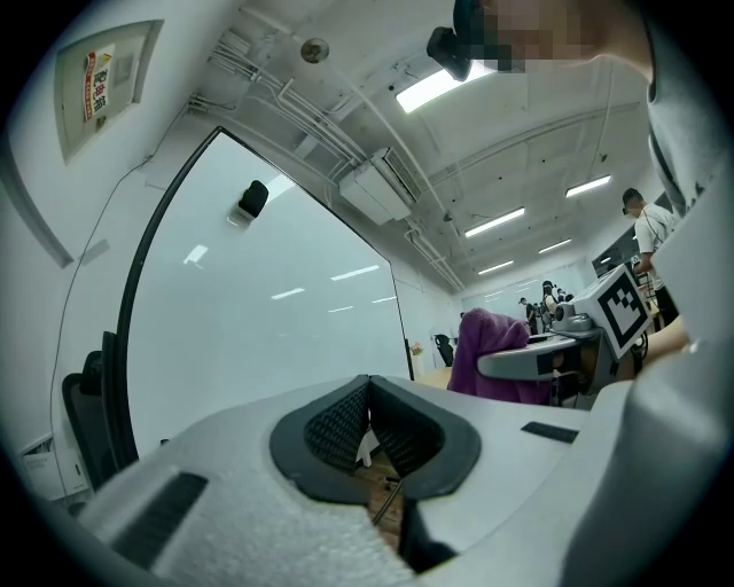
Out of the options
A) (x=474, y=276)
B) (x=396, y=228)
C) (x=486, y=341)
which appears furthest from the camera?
(x=474, y=276)

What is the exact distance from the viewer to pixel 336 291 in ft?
2.067

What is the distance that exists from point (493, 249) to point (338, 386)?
651.9cm

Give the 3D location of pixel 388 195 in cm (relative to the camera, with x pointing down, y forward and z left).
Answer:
(-117.2, 201.8, -28.9)

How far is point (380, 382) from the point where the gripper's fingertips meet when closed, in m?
0.014

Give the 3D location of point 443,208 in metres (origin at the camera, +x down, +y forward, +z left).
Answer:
(-1.244, 2.405, -1.199)

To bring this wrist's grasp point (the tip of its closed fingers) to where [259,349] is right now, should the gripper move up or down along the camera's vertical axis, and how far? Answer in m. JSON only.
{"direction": "down", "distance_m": 0.075}

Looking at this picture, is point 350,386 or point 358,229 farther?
point 358,229

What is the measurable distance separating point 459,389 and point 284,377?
1.173ft

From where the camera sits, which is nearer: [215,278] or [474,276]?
[215,278]

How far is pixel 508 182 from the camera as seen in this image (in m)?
2.499

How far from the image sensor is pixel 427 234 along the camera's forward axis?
331.9 centimetres

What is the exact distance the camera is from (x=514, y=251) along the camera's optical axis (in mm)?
4704

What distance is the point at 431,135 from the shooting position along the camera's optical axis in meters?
1.707

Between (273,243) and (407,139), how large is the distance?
235.2 cm

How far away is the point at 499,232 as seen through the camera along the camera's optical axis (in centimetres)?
406.6

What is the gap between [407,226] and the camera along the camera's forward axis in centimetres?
315.0

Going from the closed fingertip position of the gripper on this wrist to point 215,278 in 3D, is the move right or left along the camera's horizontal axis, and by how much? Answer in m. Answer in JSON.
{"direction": "left", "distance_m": 0.300}

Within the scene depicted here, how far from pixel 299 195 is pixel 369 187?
5.225 ft

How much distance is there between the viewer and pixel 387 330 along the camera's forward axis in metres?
0.922

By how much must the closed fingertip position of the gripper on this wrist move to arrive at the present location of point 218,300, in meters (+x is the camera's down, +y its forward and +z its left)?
(-0.030, 0.165, 0.289)

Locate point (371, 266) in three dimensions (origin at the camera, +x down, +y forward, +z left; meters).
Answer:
(-0.125, 0.961, -0.032)

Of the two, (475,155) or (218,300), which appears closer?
(218,300)

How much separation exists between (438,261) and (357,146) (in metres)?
2.986

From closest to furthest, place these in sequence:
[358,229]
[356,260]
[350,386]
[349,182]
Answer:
[350,386] → [356,260] → [349,182] → [358,229]

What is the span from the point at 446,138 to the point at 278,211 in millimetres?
2508

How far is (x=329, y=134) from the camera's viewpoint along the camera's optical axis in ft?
4.610
